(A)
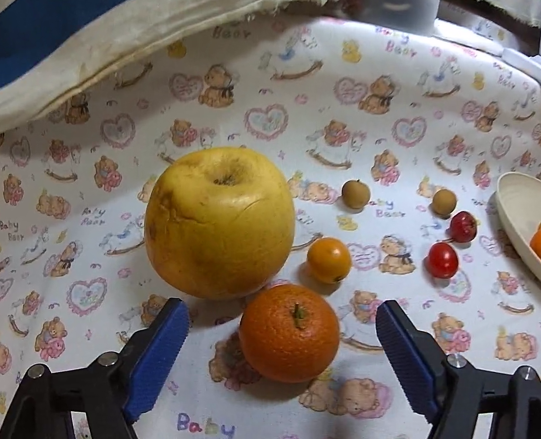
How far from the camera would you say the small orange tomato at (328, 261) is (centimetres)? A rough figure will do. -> 16 cm.
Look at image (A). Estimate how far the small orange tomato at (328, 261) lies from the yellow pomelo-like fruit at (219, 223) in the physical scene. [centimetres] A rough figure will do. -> 7 cm.
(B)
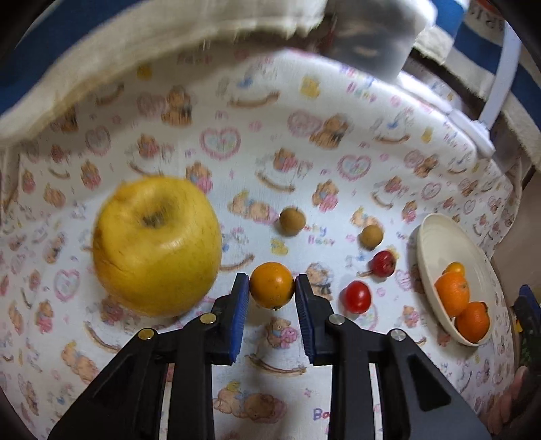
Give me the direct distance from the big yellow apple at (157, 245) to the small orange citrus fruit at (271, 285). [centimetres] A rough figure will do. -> 6 cm.
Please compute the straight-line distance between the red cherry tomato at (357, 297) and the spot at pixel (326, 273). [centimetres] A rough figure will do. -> 4 cm.
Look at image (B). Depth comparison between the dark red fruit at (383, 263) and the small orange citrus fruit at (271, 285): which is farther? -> The dark red fruit.
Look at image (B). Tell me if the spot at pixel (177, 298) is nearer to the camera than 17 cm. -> Yes.
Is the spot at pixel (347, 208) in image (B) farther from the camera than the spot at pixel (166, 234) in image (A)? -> Yes.
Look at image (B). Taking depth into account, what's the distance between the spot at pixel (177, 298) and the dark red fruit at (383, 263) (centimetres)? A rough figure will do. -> 17 cm.
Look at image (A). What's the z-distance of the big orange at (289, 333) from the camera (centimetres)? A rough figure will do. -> 11 cm.
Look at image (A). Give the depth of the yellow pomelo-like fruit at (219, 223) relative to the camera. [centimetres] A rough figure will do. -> 12 cm.
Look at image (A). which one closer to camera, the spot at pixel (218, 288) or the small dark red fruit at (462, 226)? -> The spot at pixel (218, 288).
